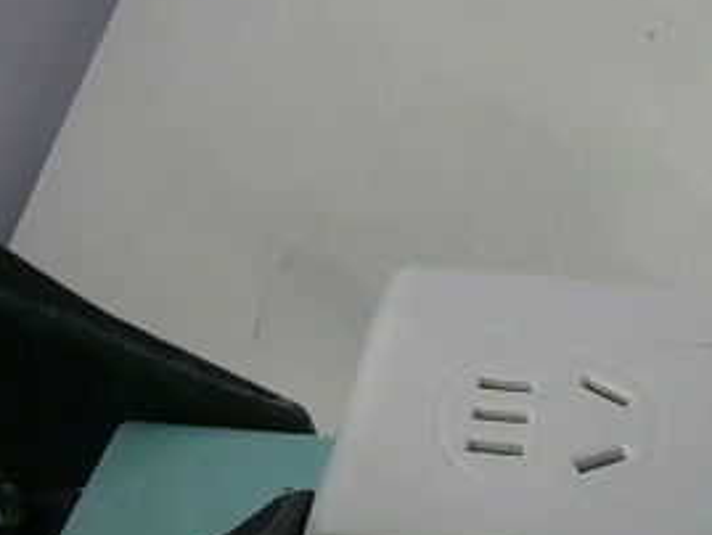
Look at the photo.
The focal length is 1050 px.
The camera sees pixel 702,48 at a depth of three hundred twenty-one millimetres.
The camera sees pixel 610,83 at a depth of three hundred forty-seven millimetres.
The camera sees pixel 509,194 at a depth of three hundred sixty-seven millimetres.
The camera sees pixel 176,86 at a depth of five hundred sixty-nine millimetres.
The camera sees pixel 244,348 at a depth of four hundred sixty millimetres.
The camera sees pixel 239,451 at a depth of one hundred seventy-three millimetres.
From where the picture was taken, pixel 160,430 is about one hundred seventy-eight millimetres away.
